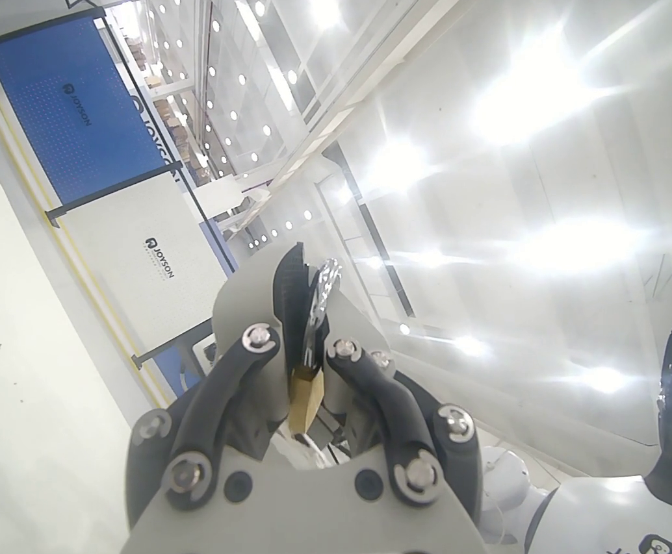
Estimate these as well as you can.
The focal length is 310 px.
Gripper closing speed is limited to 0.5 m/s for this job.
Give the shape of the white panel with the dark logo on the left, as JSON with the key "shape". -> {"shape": "rectangle"}
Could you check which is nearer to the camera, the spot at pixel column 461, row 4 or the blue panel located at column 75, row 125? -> the blue panel located at column 75, row 125
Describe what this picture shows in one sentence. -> A robot gripper with dark linkages holds a shiny, crinkled silvery item and a tan piece in a brightly lit indoor hall with blue and white branded panels on the left.
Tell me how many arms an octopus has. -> Eight arms
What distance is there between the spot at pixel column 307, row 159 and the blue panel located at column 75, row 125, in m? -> The distance is about 4.43 metres.
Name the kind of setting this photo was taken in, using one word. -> Indoors
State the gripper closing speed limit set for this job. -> The gripper closing speed is limited to 0.5 m/s.
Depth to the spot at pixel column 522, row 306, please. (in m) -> Close to 4.65 metres.
